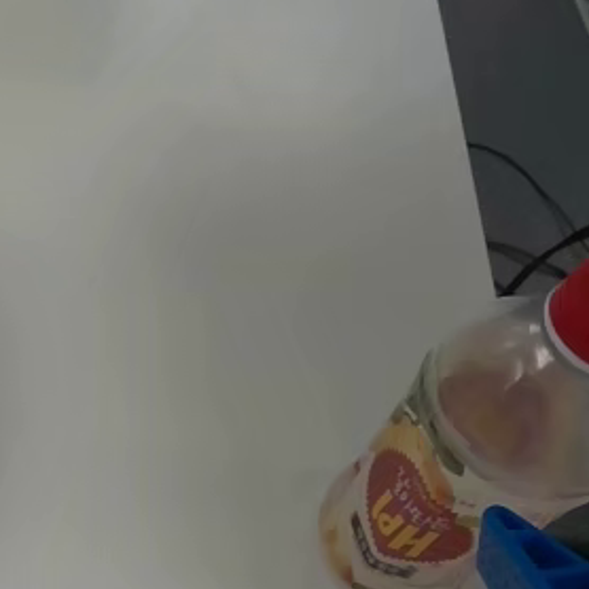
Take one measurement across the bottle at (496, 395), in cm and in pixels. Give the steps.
Real size ≈ 6.2 cm
Edges: (451, 336), (578, 503)
Apparent size = √((578 − 451)² + (503 − 336)²) = 210 px
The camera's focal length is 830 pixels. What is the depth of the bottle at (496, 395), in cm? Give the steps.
Distance from the camera = focal length × real size / apparent size = 830 × 6.2 / 210 = 24.5 cm
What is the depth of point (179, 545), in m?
0.373
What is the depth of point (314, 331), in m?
0.445
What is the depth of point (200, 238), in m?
0.473
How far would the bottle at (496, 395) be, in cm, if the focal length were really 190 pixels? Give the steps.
Distance from the camera = focal length × real size / apparent size = 190 × 6.2 / 210 = 5.6 cm
